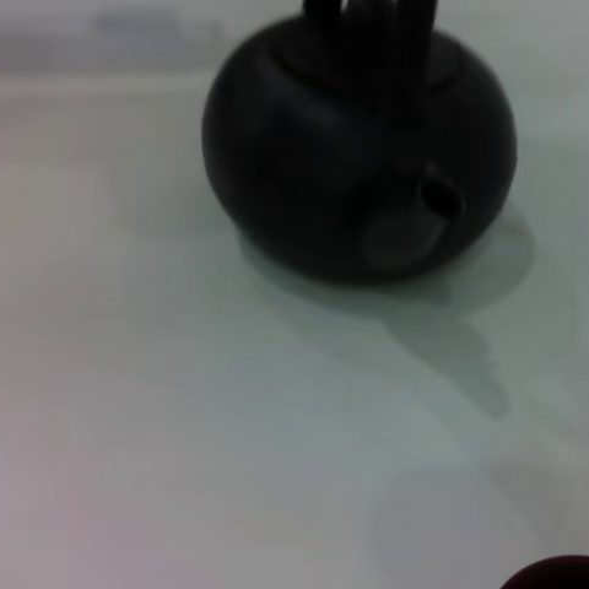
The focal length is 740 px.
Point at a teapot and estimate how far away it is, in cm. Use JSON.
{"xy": [357, 158], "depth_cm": 25.9}
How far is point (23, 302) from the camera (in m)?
0.290
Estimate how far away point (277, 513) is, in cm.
23.5
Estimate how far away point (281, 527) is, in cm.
23.1
